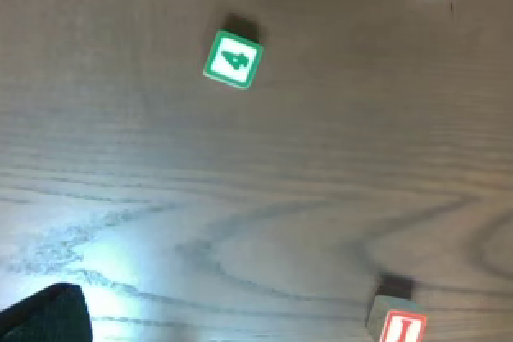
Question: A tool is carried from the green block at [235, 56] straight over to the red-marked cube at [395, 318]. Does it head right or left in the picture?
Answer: Right

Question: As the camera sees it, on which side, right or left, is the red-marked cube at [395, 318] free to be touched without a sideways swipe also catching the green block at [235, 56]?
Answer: Right

